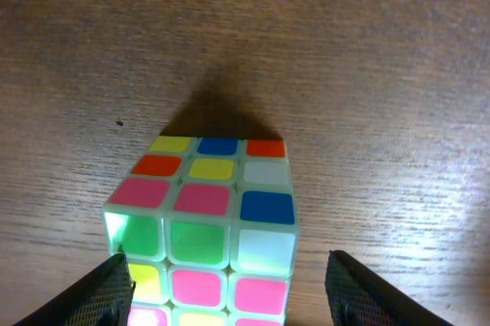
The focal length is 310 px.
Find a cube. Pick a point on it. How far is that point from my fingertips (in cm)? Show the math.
Where the fingertips would meet: at (228, 268), depth: about 9.5 cm
Cube: at (197, 285), depth: about 9.7 cm
Ahead = object depth - fingertip depth = 9.7 - 9.5 = 0.2 cm
Right of the fingertips: about -1.0 cm
Down from the fingertips: about 0.6 cm
Distance = sqrt(ahead^2 + right^2 + down^2) = sqrt(0.2^2 + (-1.0)^2 + 0.6^2) = 1.2 cm
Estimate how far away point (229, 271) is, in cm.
9.3
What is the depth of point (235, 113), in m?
0.130
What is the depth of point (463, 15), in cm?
10.6
